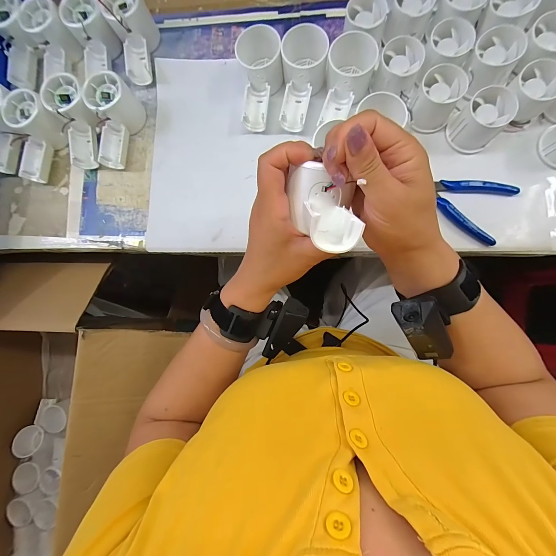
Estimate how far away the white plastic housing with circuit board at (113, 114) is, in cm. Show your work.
Edge pixels: (100, 71), (124, 168)
True size ≈ 14.3 cm
Apparent size = √((124 − 100)² + (168 − 71)²) = 100 px
Focal length ≈ 270 px
Depth = focal length × true size / apparent size = 270 × 14.3 / 100 = 38.6 cm
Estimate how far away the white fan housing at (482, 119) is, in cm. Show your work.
Edge pixels: (452, 147), (511, 90)
True size ≈ 10.1 cm
Apparent size = √((511 − 452)² + (147 − 90)²) = 82 px
Depth = focal length × true size / apparent size = 270 × 10.1 / 82 = 33.3 cm
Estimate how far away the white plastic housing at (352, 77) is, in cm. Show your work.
Edge pixels: (357, 30), (344, 118)
True size ≈ 11.8 cm
Apparent size = √((357 − 344)² + (118 − 30)²) = 89 px
Depth = focal length × true size / apparent size = 270 × 11.8 / 89 = 35.8 cm
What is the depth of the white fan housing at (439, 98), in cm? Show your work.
Edge pixels: (457, 65), (415, 131)
True size ≈ 9.9 cm
Apparent size = √((457 − 415)² + (131 − 65)²) = 78 px
Depth = focal length × true size / apparent size = 270 × 9.9 / 78 = 34.3 cm
